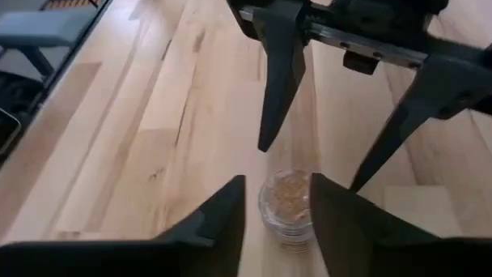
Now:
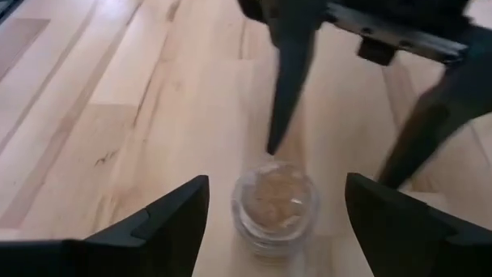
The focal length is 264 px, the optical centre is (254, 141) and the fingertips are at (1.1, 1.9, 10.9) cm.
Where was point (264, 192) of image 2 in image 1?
[282, 193]
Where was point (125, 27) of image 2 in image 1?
[160, 62]
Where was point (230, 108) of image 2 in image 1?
[253, 125]
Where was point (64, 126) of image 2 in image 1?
[121, 151]
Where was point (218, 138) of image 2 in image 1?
[245, 150]
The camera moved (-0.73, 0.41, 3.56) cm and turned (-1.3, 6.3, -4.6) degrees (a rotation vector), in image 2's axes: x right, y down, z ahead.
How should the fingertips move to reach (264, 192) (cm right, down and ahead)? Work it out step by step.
Match in image 1: (282, 193)
Lens distortion: small
Corrected for the turn = (282, 193) rotated by (1.3, -6.3, 4.6) degrees = (249, 187)
Disparity in x = 249 - 264 = -15 px
Pixels from centre = 249 - 254 = -5 px
Depth = (focal length · move right - pixels from centre · move ahead) / disparity = (264 · (-0.73) - (-5) · 3.56) / (-15) = (-192.72 - (-17.8)) / (-15) = -174.92 / (-15) = 11.7 cm
Right of the camera = (x - centre x) · depth / focal length = (264 - 254) · 11.7 / 264 = 0.4 cm
Down from the camera = (y - centre y) · depth / focal length = (192 - 141) · 11.7 / 264 = 2.3 cm
Offset = (right, down, depth) - fingertips = (0.4, 2.3, 11.7) - (1.1, 1.9, 10.9) = (-0.7, 0.4, 0.8) cm
Is that point where the fingertips would close? maybe
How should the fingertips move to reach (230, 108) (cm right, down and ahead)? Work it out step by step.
Match in image 1: (253, 125)
Lens distortion: small, but the shift is too small to rely on once the turn is undone
Estimated depth ≈ 21.1 cm
Right of the camera = (x - centre x) · depth / focal length = (230 - 254) · 21.1 / 264 = -1.9 cm
Down from the camera = (y - centre y) · depth / focal length = (108 - 141) · 21.1 / 264 = -2.6 cm
Offset = (right, down, depth) - fingertips = (-1.9, -2.6, 21.1) - (1.1, 1.9, 10.9) = (-3.0, -4.5, 10.2) cm
Is that point where the fingertips would close? no
